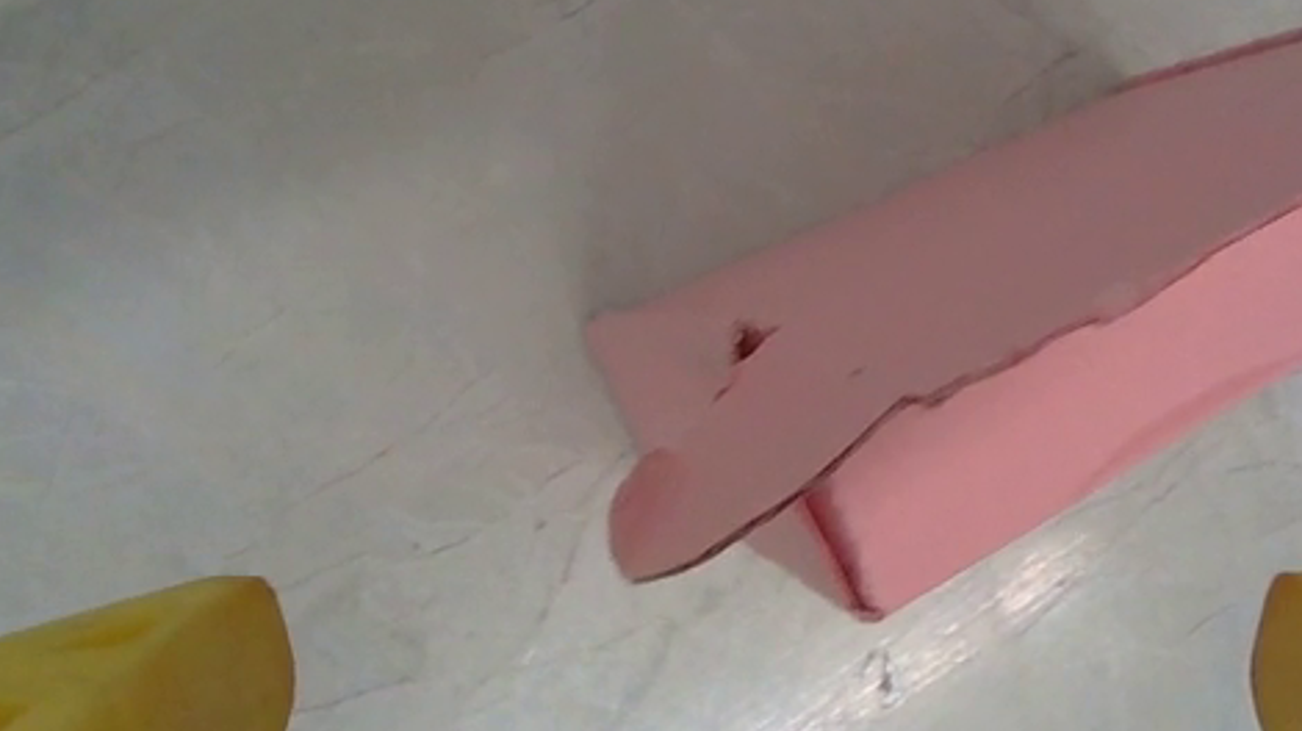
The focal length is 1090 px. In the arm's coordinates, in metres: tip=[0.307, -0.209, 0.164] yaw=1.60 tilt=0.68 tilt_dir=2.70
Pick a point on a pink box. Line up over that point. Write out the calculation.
Pink box: pixel (932, 449)
Where the gripper would land: (530, 486)
Gap right in the image ~ 0.037 m
Gap up in the image ~ 0.013 m
Image right, in the arm's axes = (cos(yaw), sin(yaw)) = (cos(1.60), sin(1.60)) = (-0.029, 1.000)
Image up, in the arm's axes = (-sin(yaw), cos(yaw)) = (-1.000, -0.029)
Move = gap right * image right + gap up * image up = 0.037 * (-0.029, 1.000) + 0.013 * (-1.000, -0.029) = (-0.014, 0.037) m
Goal = tip + move = (0.307, -0.209) + (-0.014, 0.037) = (0.293, -0.172) m
Distance to move = sqrt((-0.014)**2 + 0.037**2) = 0.040 m
Lined up before moving (within 0.02 m)? 0.040 >= 0.02, so no
